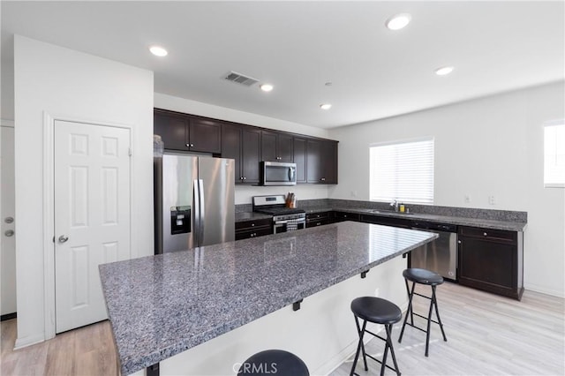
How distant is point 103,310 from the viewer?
8.39ft

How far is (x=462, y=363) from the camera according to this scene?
1990 mm

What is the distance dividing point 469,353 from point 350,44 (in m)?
2.81

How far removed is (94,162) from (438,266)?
4.50 metres

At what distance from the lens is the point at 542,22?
1916mm

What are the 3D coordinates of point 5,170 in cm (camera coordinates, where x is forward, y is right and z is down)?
(260, -284, -18)

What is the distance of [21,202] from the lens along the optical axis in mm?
2141

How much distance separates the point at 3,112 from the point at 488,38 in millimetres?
4573

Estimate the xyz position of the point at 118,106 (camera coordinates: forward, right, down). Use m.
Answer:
(2.59, -1.67, -0.83)

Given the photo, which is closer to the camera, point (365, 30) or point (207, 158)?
point (365, 30)

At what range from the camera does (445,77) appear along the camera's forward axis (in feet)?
9.55

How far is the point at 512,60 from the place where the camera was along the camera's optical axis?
251 cm

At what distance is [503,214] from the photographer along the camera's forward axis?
3.53 metres

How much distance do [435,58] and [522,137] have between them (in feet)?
6.61

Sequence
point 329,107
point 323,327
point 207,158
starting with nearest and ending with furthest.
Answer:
point 323,327
point 207,158
point 329,107

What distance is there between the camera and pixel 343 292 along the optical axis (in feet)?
6.53

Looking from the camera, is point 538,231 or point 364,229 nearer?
point 364,229

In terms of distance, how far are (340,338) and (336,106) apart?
3210mm

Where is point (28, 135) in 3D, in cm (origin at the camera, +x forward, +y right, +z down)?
(216, -216, -45)

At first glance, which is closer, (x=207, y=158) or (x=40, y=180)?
(x=40, y=180)

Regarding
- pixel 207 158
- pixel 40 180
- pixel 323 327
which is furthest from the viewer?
pixel 207 158

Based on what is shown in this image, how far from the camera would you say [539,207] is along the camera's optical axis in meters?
3.25

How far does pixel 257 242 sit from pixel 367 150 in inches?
148
